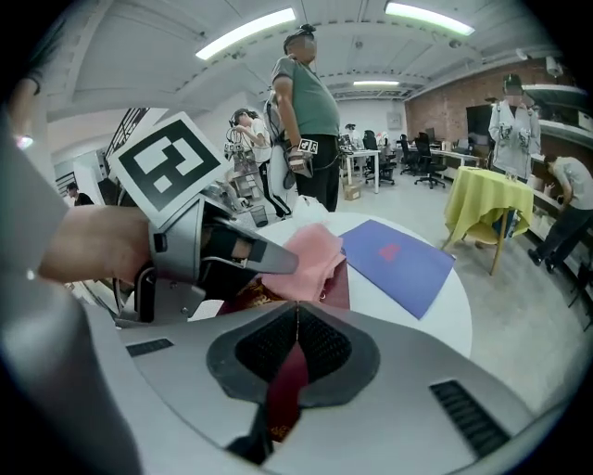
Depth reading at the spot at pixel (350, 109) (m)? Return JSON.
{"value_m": 3.51}
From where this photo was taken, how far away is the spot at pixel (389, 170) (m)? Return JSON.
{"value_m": 2.76}
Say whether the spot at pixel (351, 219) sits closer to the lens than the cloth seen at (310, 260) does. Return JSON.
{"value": false}
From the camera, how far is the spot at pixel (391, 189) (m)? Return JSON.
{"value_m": 2.41}
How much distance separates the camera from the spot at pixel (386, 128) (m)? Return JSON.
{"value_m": 3.63}
